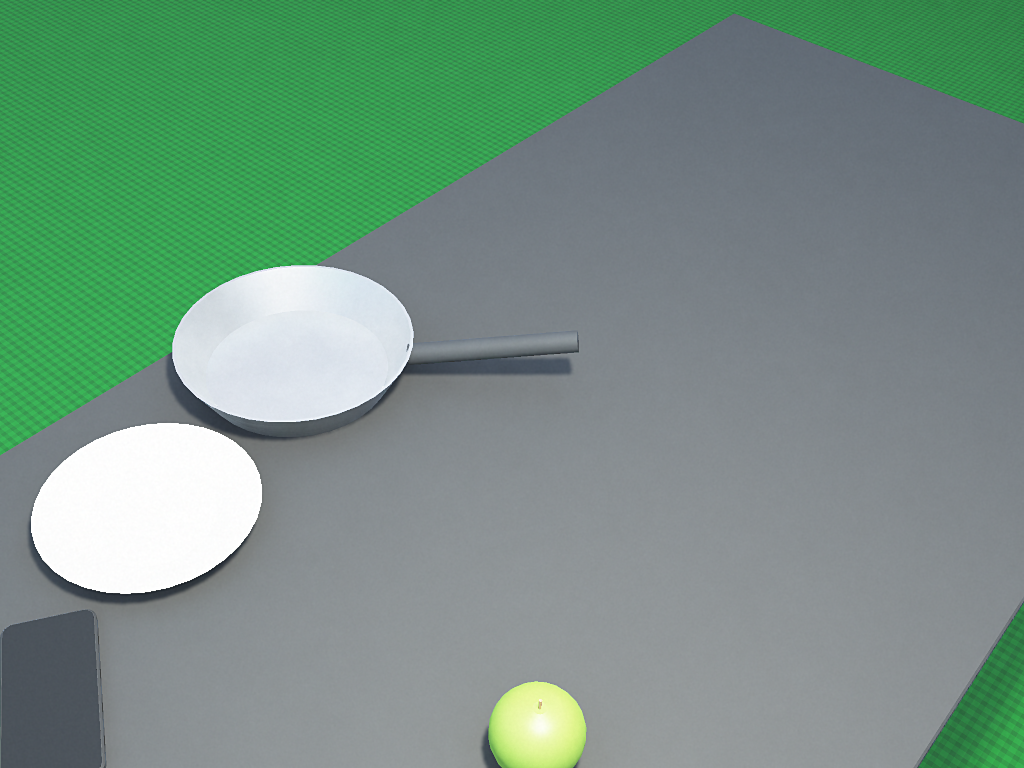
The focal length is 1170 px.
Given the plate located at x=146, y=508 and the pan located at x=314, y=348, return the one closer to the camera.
The plate.

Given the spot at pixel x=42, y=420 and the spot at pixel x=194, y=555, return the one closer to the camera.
The spot at pixel x=194, y=555.

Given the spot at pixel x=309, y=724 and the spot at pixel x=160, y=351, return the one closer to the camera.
The spot at pixel x=309, y=724.

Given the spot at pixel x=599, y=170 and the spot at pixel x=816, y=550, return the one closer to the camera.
The spot at pixel x=816, y=550.

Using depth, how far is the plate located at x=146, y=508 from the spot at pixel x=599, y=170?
0.74 m.

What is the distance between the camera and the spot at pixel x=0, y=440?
2.29 m.

